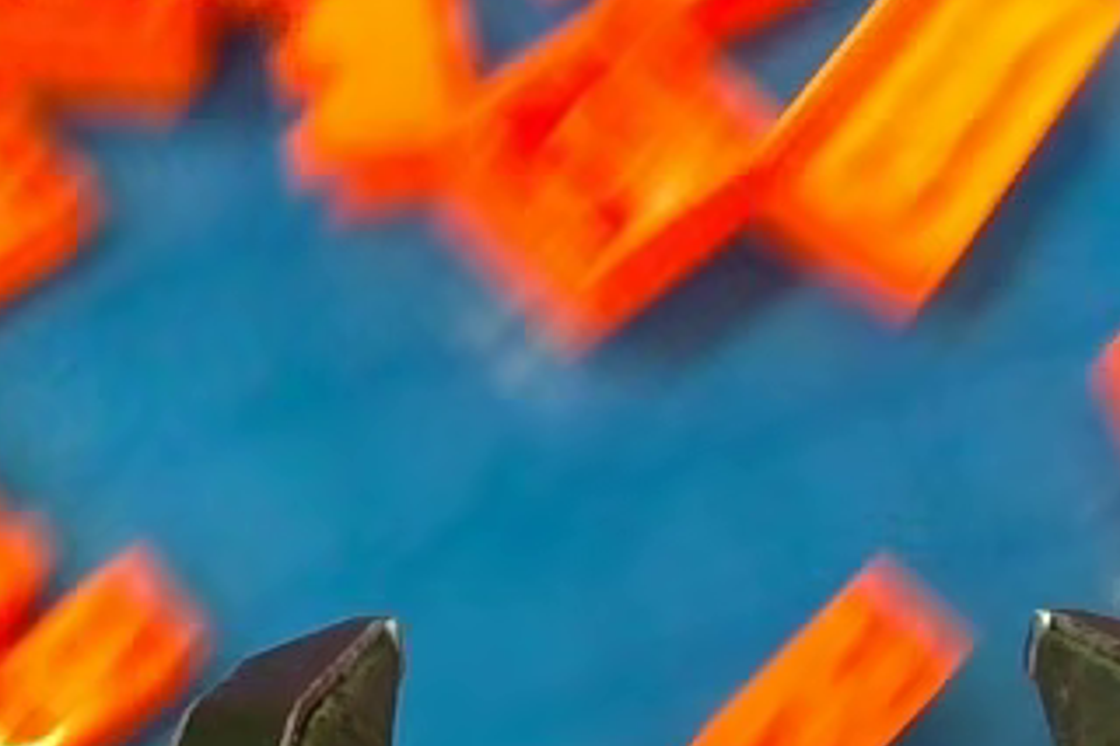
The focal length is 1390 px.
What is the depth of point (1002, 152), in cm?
19.1
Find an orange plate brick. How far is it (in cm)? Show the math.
Pixel: (925, 113)
Edges: (859, 26), (1034, 148)
Span in pixels = √((1034 - 859)² + (148 - 26)²) = 213 px
True span ≈ 3.0 cm
Depth = focal length · true span / span in pixels = 1390 · 3.0 / 213 = 19.6 cm
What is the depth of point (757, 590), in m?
0.18
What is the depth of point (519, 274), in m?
0.19
